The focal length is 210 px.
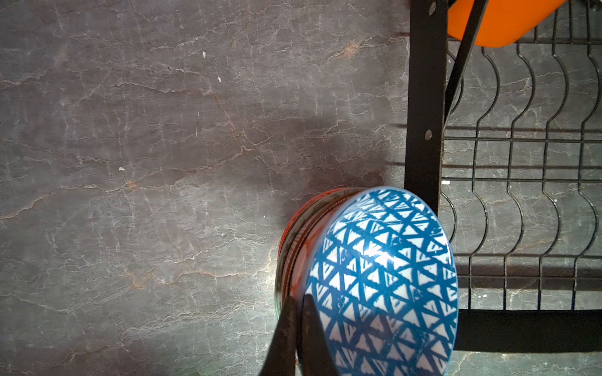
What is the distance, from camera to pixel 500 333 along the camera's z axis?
7.12 inches

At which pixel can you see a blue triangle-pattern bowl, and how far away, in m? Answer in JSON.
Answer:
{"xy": [384, 279], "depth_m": 0.159}

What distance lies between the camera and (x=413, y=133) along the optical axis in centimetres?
19.1

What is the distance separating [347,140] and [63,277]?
334 mm

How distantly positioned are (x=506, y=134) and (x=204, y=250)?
1.118 feet

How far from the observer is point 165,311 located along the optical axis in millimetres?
228

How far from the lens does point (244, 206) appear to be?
0.745 ft

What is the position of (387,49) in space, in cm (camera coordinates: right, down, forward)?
(9.5, -13.7, 22.6)

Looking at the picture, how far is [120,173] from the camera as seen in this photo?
224 mm

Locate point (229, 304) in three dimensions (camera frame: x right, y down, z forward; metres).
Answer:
(-0.074, 0.119, 0.229)

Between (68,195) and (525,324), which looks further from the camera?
(68,195)

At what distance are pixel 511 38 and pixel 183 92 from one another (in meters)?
0.319

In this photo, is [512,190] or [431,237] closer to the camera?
[431,237]

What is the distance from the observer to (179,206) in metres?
0.226

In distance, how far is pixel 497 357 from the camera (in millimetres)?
236

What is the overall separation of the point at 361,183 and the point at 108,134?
27.4cm

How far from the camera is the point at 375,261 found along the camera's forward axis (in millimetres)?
161

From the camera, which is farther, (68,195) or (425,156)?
(68,195)
